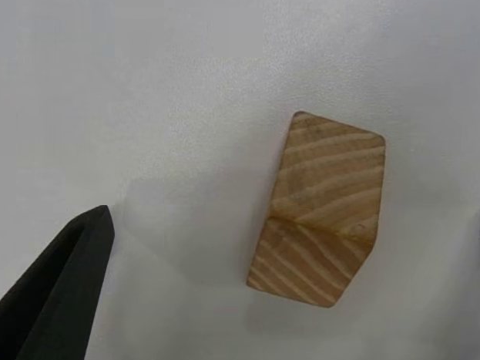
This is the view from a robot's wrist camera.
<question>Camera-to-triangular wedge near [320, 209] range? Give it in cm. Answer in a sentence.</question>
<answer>The triangular wedge near [320, 209] is at a depth of 10.9cm.</answer>
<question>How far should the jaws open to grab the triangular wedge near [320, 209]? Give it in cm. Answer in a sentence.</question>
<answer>The width across the triangular wedge near [320, 209] works out to 2.5cm.</answer>
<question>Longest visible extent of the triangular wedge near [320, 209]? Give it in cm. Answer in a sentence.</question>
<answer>Measured end to end, the triangular wedge near [320, 209] is approximately 4.7cm.</answer>
